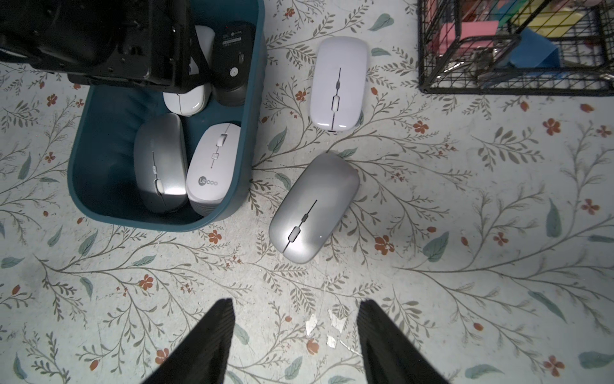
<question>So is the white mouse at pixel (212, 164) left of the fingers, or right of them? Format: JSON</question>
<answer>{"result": "left"}</answer>
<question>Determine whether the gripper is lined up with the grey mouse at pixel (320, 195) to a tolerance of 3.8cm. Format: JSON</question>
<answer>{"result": true}</answer>
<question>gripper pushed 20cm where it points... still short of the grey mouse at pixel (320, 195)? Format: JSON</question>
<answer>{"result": false}</answer>
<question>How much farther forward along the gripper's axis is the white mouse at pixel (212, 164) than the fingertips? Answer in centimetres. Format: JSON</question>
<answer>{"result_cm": 14.3}</answer>
